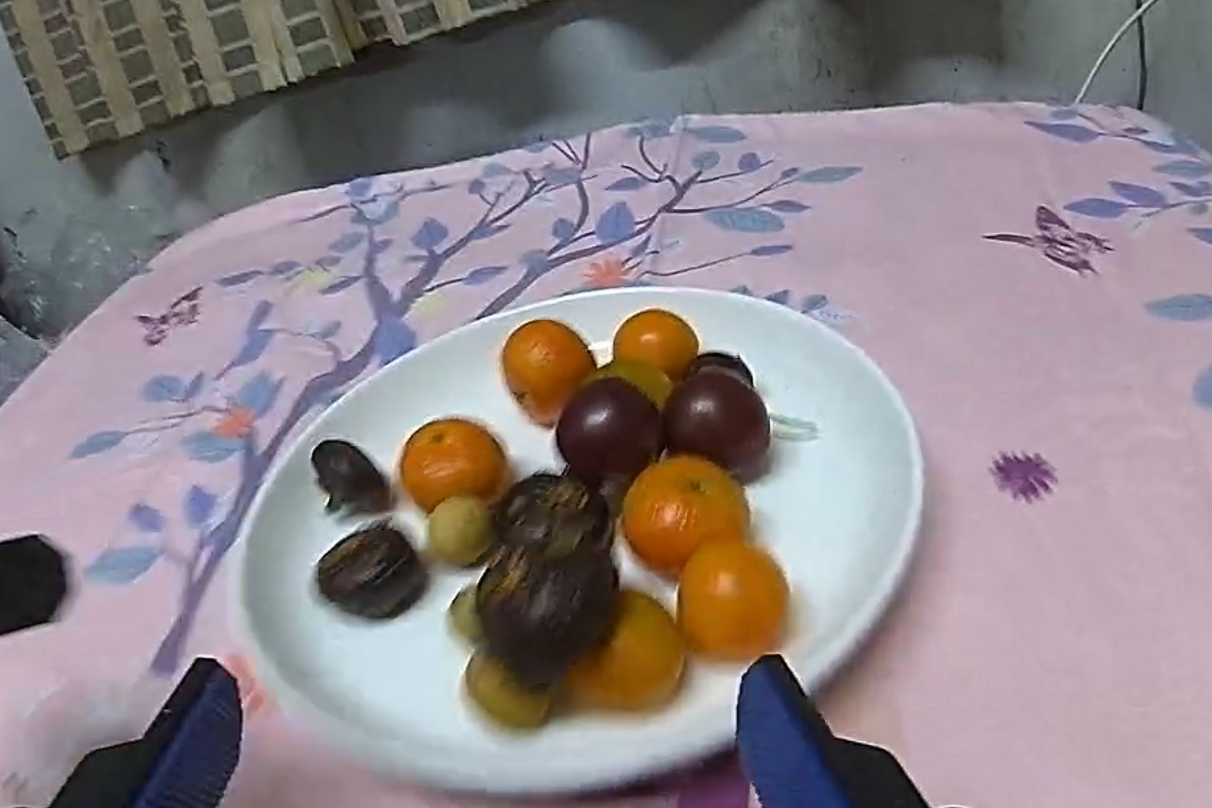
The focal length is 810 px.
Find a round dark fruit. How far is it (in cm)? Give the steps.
Location: (717, 420)
Endpoints: (670, 400), (770, 437)
Apparent size = sqrt((770 - 670)^2 + (437 - 400)^2) = 107 px
True size: about 3.9 cm
Distance = focal length * true size / apparent size = 810 * 3.9 / 107 = 29.5 cm
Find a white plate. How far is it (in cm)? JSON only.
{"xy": [833, 503], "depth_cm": 26.9}
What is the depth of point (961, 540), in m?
0.245
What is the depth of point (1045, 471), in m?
0.251
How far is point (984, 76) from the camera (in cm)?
80.6
